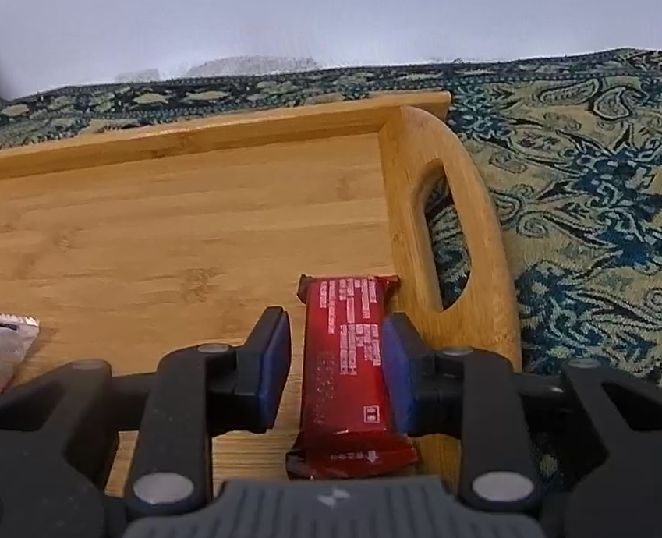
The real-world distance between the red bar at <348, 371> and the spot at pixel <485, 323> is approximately 4cm.
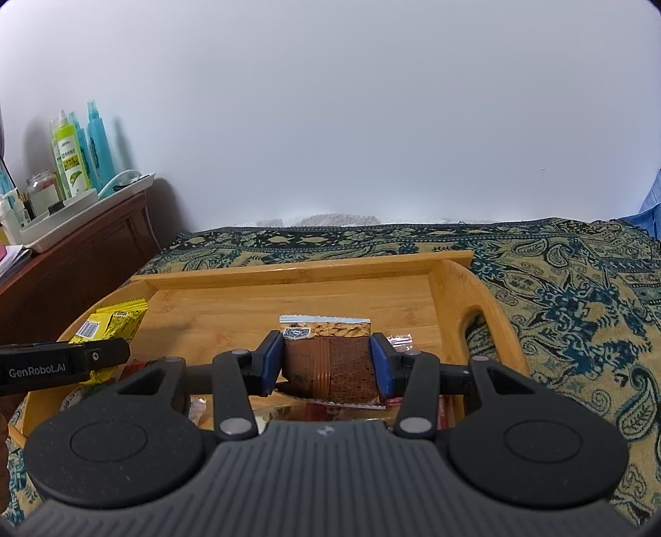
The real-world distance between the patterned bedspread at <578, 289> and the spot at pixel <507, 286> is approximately 8cm.
